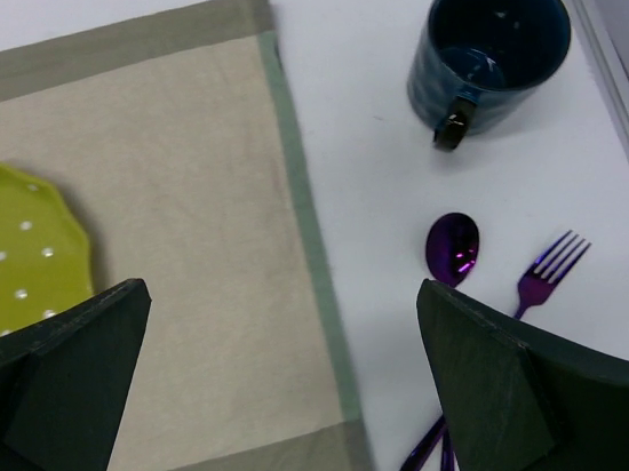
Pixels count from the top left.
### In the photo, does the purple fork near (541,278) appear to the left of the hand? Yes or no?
No

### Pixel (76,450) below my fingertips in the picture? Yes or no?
Yes

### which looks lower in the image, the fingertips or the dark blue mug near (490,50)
The fingertips

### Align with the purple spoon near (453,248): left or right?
Right

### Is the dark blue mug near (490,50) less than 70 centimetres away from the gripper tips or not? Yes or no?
Yes

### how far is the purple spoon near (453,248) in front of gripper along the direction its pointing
11.4 centimetres

